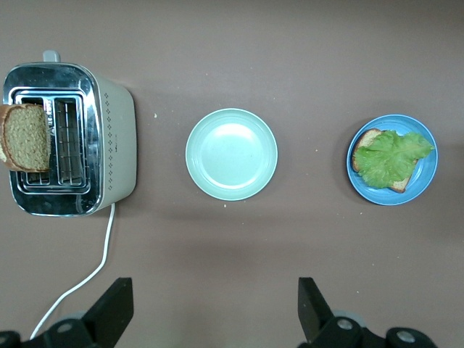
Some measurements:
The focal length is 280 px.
### Which way should I jog the tool to line it up with the toaster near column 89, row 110, left or right?
Left

### Ignoring left-right and up-down, how far ahead of the fingers along the gripper's pointing direction is the toaster, in cm?
29.3 centimeters

